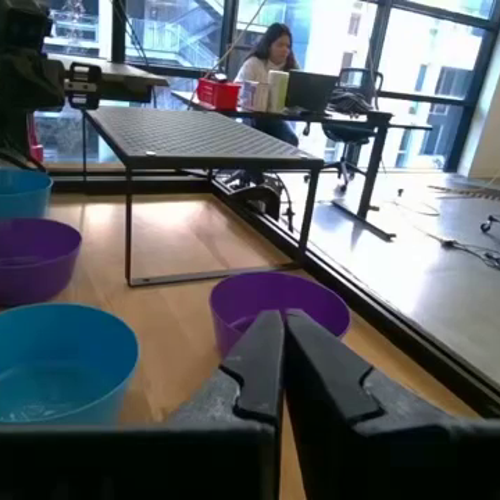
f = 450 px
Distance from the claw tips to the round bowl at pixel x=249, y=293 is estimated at 314 millimetres.
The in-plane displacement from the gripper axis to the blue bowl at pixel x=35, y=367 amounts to 161 millimetres left and 137 millimetres down.
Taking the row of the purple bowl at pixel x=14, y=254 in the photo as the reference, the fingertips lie below it.
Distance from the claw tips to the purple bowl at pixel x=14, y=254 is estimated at 445 millimetres.
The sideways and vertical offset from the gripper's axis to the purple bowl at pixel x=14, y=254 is 253 millimetres left and 114 millimetres down.
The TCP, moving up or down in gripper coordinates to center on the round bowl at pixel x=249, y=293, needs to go 129 millimetres down.
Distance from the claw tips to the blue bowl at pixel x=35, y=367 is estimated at 277 millimetres.
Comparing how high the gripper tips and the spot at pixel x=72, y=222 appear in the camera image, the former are lower.
